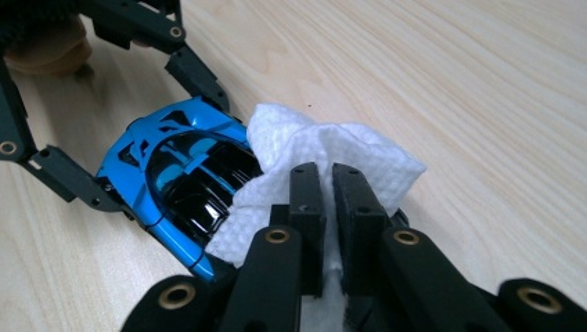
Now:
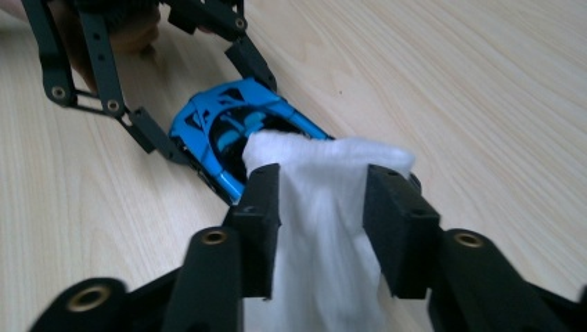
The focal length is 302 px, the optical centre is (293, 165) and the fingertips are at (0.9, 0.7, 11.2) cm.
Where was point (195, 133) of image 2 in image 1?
[129, 170]
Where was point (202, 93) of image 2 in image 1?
[142, 119]
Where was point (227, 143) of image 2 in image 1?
[168, 180]
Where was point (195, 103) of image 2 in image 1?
[133, 131]
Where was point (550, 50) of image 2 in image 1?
[541, 42]
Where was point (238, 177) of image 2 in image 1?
[179, 225]
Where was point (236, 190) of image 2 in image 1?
[176, 242]
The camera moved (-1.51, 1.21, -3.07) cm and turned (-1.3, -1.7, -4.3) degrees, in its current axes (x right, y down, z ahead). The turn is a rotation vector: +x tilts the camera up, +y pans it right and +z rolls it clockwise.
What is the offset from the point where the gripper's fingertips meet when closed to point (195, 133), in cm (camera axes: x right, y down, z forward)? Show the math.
Match in image 1: (129, 170)
Lens distortion: small
Corrected for the turn = (129, 170) rotated by (1.3, 1.7, 4.3) degrees = (141, 151)
Shift in x = 141 - 195 = -54 px
Pixels from centre = 141 - 293 = -152 px
Depth = (focal length · move right - pixels from centre · move ahead) / shift = (302 · (-1.51) - (-152) · (-3.07)) / (-54) = (-456.02 - 466.64) / (-54) = -922.66 / (-54) = 17.1 cm
Right of the camera = (x - centre x) · depth / focal length = (195 - 293) · 17.1 / 302 = -5.5 cm
Down from the camera = (y - centre y) · depth / focal length = (133 - 165) · 17.1 / 302 = -1.8 cm
From the fingertips = (right, down, depth) - fingertips = (-5.5, -1.8, 17.1) - (0.9, 0.7, 11.2) = (-6.4, -2.5, 5.9) cm
Would the fingertips close on that exact spot? no
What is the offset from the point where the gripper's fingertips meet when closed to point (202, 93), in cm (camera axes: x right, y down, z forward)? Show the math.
Match in image 1: (142, 119)
Lens distortion: small
Corrected for the turn = (142, 119) rotated by (1.3, 1.7, 4.3) degrees = (157, 102)
Shift in x = 157 - 202 = -45 px
Pixels from centre = 157 - 293 = -136 px
Depth = (focal length · move right - pixels from centre · move ahead) / shift = (302 · (-1.51) - (-136) · (-3.07)) / (-45) = (-456.02 - 417.52) / (-45) = -873.54 / (-45) = 19.4 cm
Right of the camera = (x - centre x) · depth / focal length = (202 - 293) · 19.4 / 302 = -5.8 cm
Down from the camera = (y - centre y) · depth / focal length = (93 - 165) · 19.4 / 302 = -4.6 cm
From the fingertips = (right, down, depth) - fingertips = (-5.8, -4.6, 19.4) - (0.9, 0.7, 11.2) = (-6.7, -5.3, 8.2) cm
Would the fingertips close on that exact spot? no
